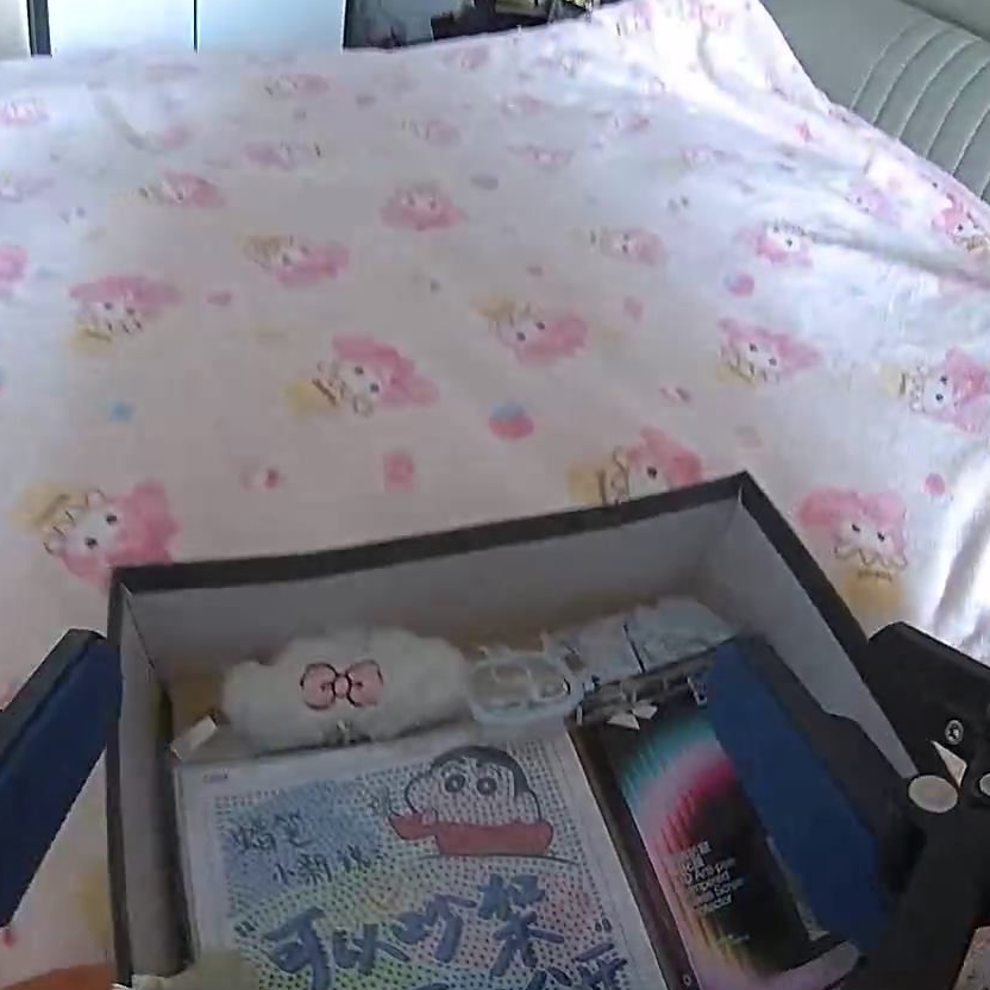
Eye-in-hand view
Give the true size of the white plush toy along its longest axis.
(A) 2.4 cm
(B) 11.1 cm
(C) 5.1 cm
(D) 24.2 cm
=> B
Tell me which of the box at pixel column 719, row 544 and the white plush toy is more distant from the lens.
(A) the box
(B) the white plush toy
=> A
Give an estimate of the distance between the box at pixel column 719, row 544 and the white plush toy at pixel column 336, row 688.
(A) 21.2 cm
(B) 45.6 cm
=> A
